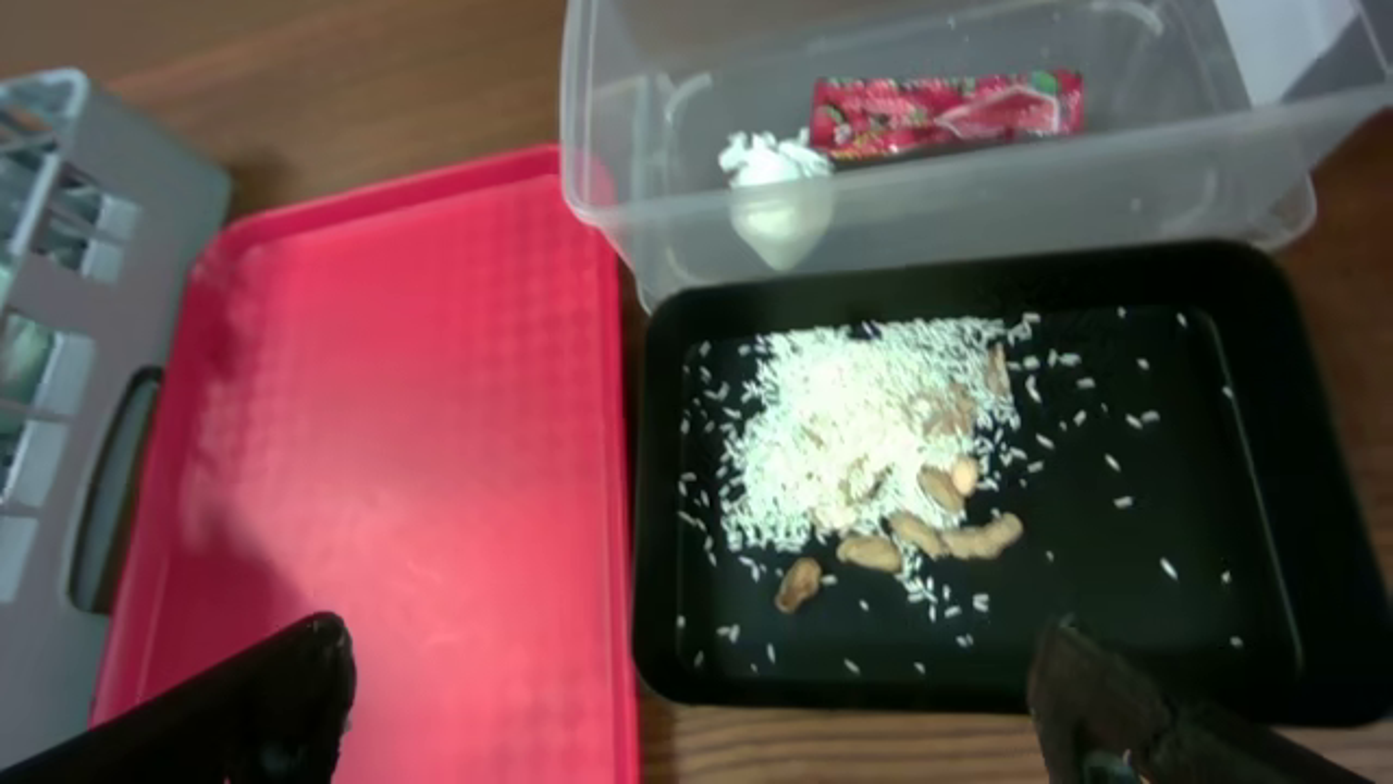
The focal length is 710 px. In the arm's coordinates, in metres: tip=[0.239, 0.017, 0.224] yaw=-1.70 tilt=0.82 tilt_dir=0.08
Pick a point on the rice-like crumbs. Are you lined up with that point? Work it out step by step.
Rice-like crumbs: at (839, 425)
Going straight down, the gripper lands at: (803, 661)
Gap right in the picture ≈ 0.022 m
Gap up in the picture ≈ 0.105 m
Picture right, in the arm's axes = (cos(yaw), sin(yaw)) = (cos(-1.70), sin(-1.70)) = (-0.129, -0.992)
Picture up, in the arm's axes = (-sin(yaw), cos(yaw)) = (0.992, -0.129)
Move = gap right * picture right + gap up * picture up = 0.022 * (-0.129, -0.992) + 0.105 * (0.992, -0.129) = (0.101, -0.035) m
New position = tip + move = (0.239, 0.017) + (0.101, -0.035) = (0.340, -0.018) m
Length of the move = sqrt(0.101^2 + (-0.035)^2) = 0.107 m
Lined up (within 0.02 m)? 0.107 >= 0.02, so no
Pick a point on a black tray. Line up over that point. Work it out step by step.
Black tray: at (1285, 654)
Going straight down, the gripper lands at: (803, 661)
Gap right in the picture ≈ 0.182 m
Gap up in the picture ≈ 0.003 m
Picture right, in the arm's axes = (cos(yaw), sin(yaw)) = (cos(-1.70), sin(-1.70)) = (-0.129, -0.992)
Picture up, in the arm's axes = (-sin(yaw), cos(yaw)) = (0.992, -0.129)
Move = gap right * picture right + gap up * picture up = 0.182 * (-0.129, -0.992) + 0.003 * (0.992, -0.129) = (-0.021, -0.181) m
New position = tip + move = (0.239, 0.017) + (-0.021, -0.181) = (0.218, -0.164) m
Length of the move = sqrt((-0.021)^2 + (-0.181)^2) = 0.182 m
Lined up before moving (within 0.02 m)? 0.182 >= 0.02, so no
